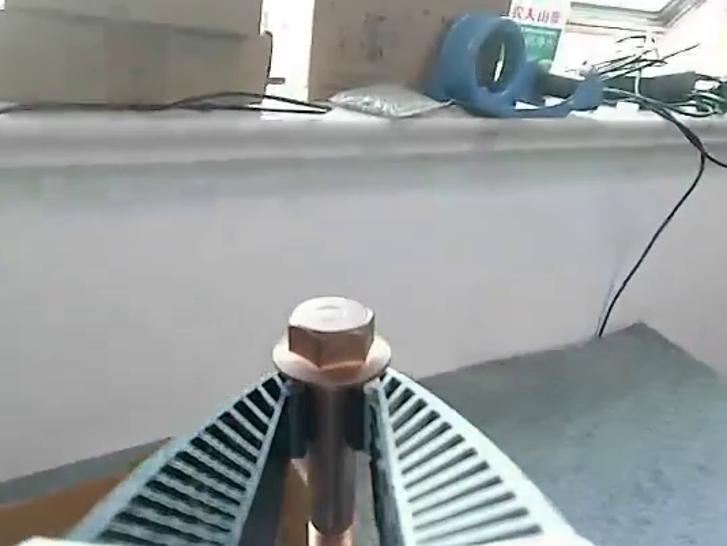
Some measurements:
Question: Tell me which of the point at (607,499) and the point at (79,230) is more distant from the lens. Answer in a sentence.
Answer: Comparing how far the point at (607,499) and the point at (79,230) are from the camera, the farther is the point at (607,499).

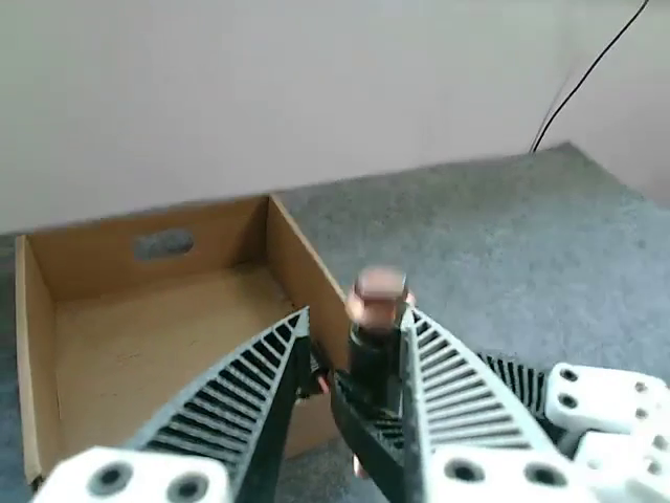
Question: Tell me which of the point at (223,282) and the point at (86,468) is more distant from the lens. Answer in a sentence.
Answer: Comparing how far the point at (223,282) and the point at (86,468) are from the camera, the farther is the point at (223,282).

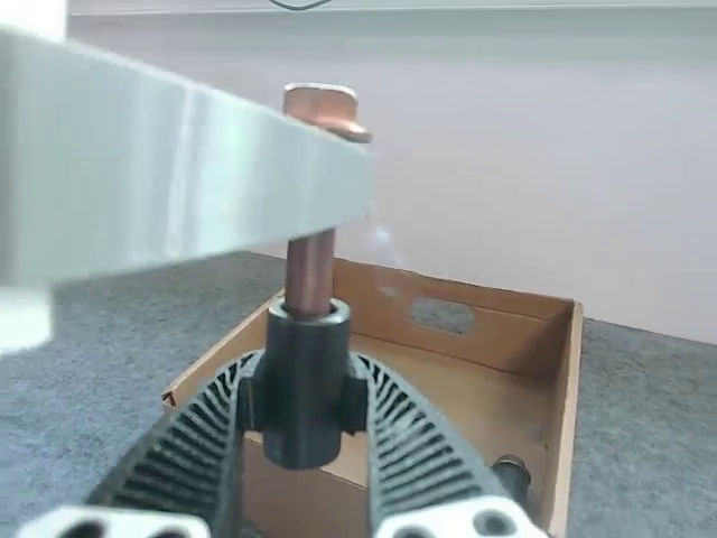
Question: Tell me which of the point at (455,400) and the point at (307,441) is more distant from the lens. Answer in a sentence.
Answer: Comparing how far the point at (455,400) and the point at (307,441) are from the camera, the farther is the point at (455,400).

